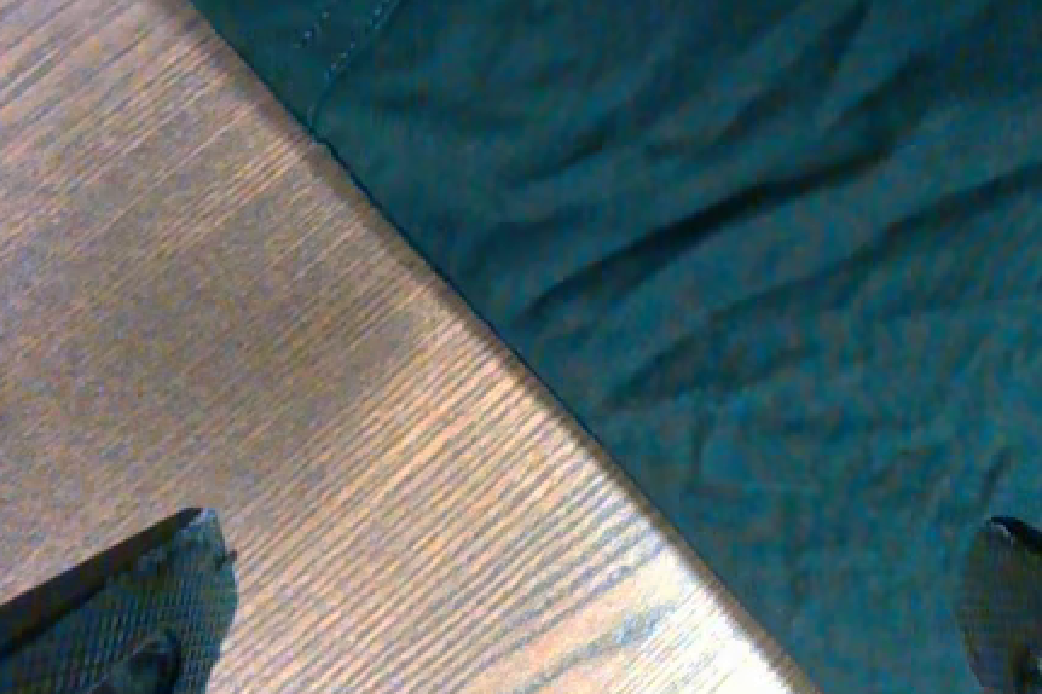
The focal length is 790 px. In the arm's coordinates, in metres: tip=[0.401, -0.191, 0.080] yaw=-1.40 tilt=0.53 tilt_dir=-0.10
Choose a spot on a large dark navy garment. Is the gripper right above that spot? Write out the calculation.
Large dark navy garment: at (857, 126)
Going straight down, the gripper lands at: (535, 446)
Offset right in the picture ≈ 0.084 m
Offset up in the picture ≈ 0.081 m
Picture right, in the arm's axes = (cos(yaw), sin(yaw)) = (cos(-1.40), sin(-1.40)) = (0.170, -0.985)
Picture up, in the arm's axes = (-sin(yaw), cos(yaw)) = (0.985, 0.170)
Move = offset right × picture right + offset up × picture up = 0.084 × (0.170, -0.985) + 0.081 × (0.985, 0.170) = (0.094, -0.069) m
Goal = tip + move = (0.401, -0.191) + (0.094, -0.069) = (0.495, -0.260) m
Length of the move = √(0.094² + (-0.069)²) = 0.117 m
Lined up (within 0.02 m)? 0.117 ≥ 0.02, so no
